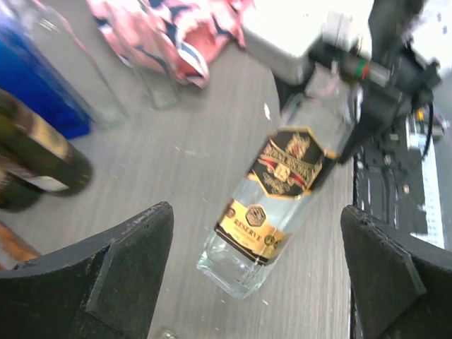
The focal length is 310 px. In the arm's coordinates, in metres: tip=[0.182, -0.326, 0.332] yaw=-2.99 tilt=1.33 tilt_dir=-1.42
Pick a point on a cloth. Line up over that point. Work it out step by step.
Cloth: pixel (176, 32)
Spot straight below the gripper: (261, 259)
Gap right in the image ≈ -0.127 m
Gap up in the image ≈ 0.340 m
Image right, in the arm's axes = (cos(yaw), sin(yaw)) = (cos(-2.99), sin(-2.99)) = (-0.989, -0.151)
Image up, in the arm's axes = (-sin(yaw), cos(yaw)) = (0.151, -0.989)
Move = gap right × image right + gap up × image up = -0.127 × (-0.989, -0.151) + 0.340 × (0.151, -0.989) = (0.177, -0.317) m
New position = tip + move = (0.182, -0.326) + (0.177, -0.317) = (0.359, -0.643) m
Length of the move = √(0.177² + (-0.317)²) = 0.363 m
Lined up already (within 0.02 m)? 0.363 ≥ 0.02, so no
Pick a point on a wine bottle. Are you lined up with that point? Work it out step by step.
Wine bottle: pixel (257, 225)
Spot straight below the gripper: (261, 259)
Gap right in the image ≈ -0.003 m
Gap up in the image ≈ 0.029 m
Image right, in the arm's axes = (cos(yaw), sin(yaw)) = (cos(-2.99), sin(-2.99)) = (-0.989, -0.151)
Image up, in the arm's axes = (-sin(yaw), cos(yaw)) = (0.151, -0.989)
Move = gap right × image right + gap up × image up = -0.003 × (-0.989, -0.151) + 0.029 × (0.151, -0.989) = (0.007, -0.028) m
New position = tip + move = (0.182, -0.326) + (0.007, -0.028) = (0.189, -0.354) m
Length of the move = √(0.007² + (-0.028)²) = 0.029 m
Lined up (within 0.02 m)? 0.029 ≥ 0.02, so no
